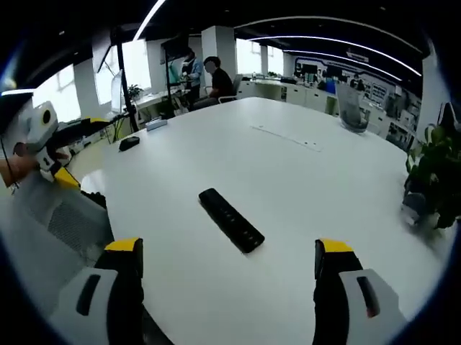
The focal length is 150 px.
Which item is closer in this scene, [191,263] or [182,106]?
[191,263]

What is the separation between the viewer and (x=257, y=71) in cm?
457.2

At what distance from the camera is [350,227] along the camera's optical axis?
211 millimetres

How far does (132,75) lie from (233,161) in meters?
4.26

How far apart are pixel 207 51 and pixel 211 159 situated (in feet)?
13.24

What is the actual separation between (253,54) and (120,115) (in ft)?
17.77

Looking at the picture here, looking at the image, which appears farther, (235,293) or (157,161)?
(157,161)

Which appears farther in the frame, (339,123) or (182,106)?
(182,106)

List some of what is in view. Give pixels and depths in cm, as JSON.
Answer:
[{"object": "black remote control", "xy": [231, 220], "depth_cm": 24.4}, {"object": "broad white tabletop", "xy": [288, 179], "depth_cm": 33.4}, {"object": "white counter", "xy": [303, 194], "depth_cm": 29.5}]

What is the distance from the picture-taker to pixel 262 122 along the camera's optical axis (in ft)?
2.10

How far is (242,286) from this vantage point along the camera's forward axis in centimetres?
16.6

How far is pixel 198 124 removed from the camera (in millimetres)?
675

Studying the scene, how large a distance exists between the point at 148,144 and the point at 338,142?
2.499 ft

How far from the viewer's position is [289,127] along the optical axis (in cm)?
59.8

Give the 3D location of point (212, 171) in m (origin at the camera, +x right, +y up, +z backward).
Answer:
(-0.042, 0.004, -0.378)

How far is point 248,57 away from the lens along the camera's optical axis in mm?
4048

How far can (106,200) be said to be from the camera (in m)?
0.30

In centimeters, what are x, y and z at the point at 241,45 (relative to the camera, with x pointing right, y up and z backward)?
(39.9, 417.3, -363.5)
